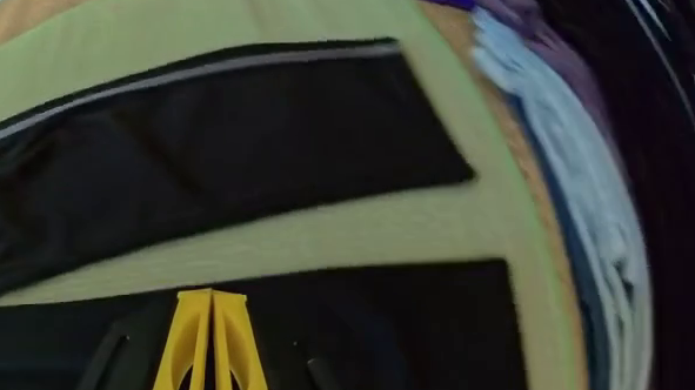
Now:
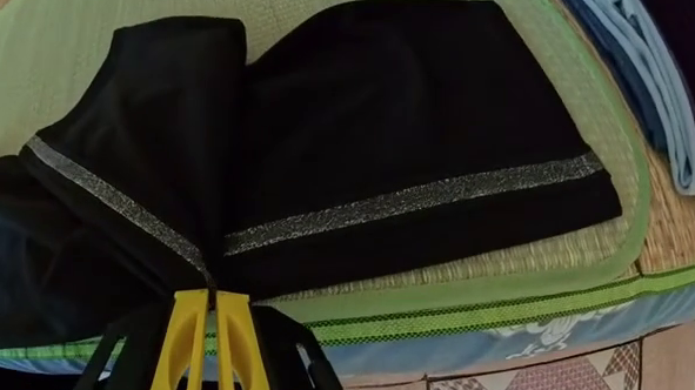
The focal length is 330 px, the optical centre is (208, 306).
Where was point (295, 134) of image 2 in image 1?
out of view
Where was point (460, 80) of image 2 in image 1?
[422, 379]
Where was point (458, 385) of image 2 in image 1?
out of view
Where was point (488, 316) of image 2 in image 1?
out of view
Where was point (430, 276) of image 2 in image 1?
out of view
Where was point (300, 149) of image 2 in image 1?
out of view
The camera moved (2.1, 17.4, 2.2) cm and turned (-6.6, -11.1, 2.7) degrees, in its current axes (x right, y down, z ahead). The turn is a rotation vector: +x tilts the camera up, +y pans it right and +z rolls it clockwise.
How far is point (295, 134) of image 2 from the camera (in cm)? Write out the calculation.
Same point in image 1: out of view, so can't triangulate
Depth by eye: about 20.0 cm
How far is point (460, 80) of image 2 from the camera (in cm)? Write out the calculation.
Same point in image 1: (422, 379)
Lens distortion: too large to triangulate
Depth by eye: about 15.2 cm
